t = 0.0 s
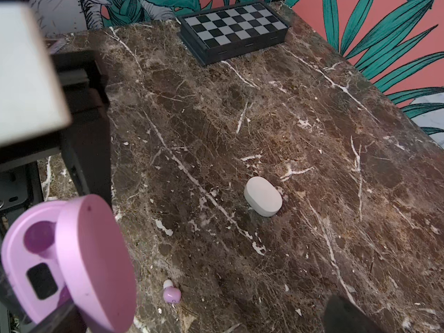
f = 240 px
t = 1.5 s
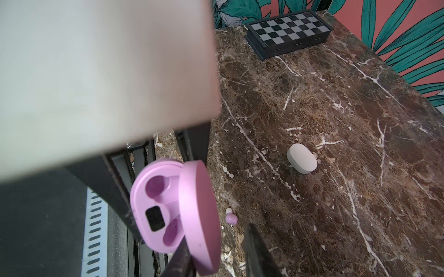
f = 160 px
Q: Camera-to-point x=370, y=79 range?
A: 44.5 centimeters
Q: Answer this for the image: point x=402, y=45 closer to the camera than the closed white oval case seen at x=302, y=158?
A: no
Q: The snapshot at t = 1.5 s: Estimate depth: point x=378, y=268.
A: 25.4 centimeters
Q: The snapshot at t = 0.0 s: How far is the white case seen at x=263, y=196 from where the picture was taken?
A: 35.6 centimeters
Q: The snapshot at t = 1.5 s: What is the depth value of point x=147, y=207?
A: 8.6 centimeters
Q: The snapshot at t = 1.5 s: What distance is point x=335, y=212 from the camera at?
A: 29.0 centimeters
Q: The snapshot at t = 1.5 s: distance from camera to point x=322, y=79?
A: 44.1 centimeters
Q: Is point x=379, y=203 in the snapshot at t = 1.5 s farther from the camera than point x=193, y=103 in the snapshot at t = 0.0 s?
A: no
